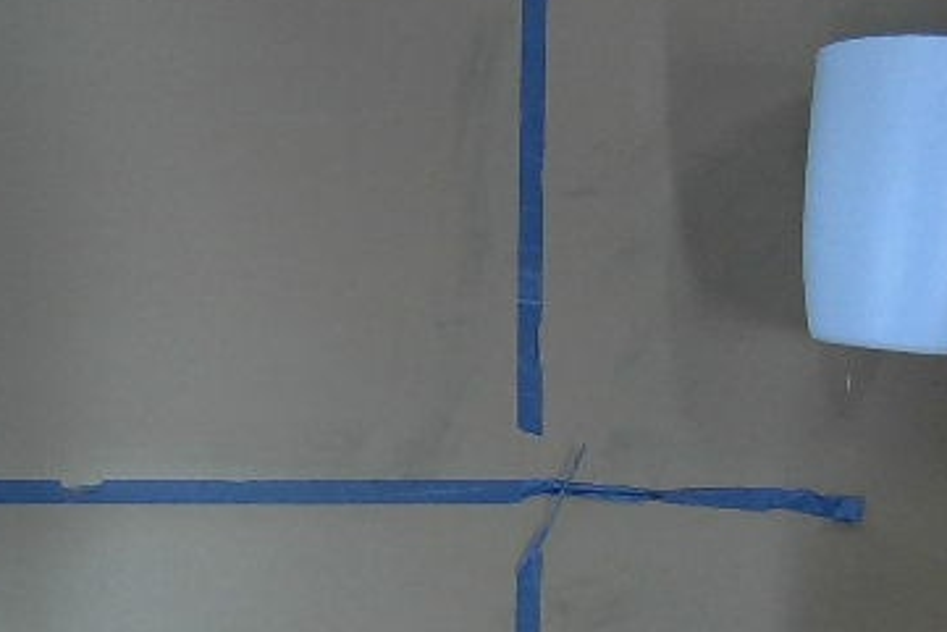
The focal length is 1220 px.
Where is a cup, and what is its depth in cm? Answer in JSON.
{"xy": [922, 121], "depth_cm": 42.8}
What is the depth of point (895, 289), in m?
0.44
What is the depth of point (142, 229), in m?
0.49
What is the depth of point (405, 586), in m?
0.50
